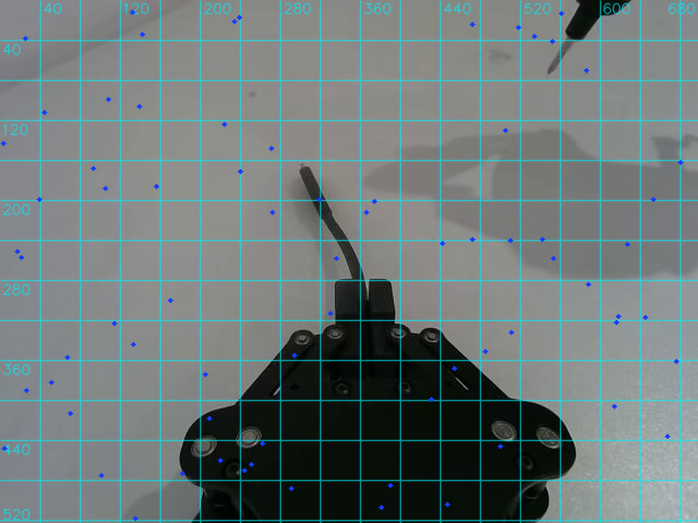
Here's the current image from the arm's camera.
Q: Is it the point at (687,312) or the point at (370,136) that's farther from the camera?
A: the point at (370,136)
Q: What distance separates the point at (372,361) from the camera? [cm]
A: approximately 14.8cm
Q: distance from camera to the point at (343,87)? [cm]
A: approximately 32.4cm
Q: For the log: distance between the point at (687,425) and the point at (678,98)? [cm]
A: approximately 22.9cm
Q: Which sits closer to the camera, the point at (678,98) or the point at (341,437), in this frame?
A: the point at (341,437)
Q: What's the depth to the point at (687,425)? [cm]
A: approximately 16.3cm
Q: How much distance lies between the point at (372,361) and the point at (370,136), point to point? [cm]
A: approximately 18.1cm
